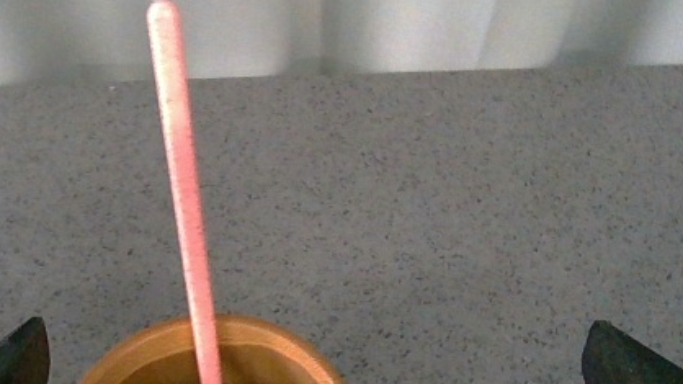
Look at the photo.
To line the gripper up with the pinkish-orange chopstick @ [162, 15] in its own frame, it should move 3 cm to the left and 3 cm up.
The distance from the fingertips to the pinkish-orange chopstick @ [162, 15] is 8 cm.
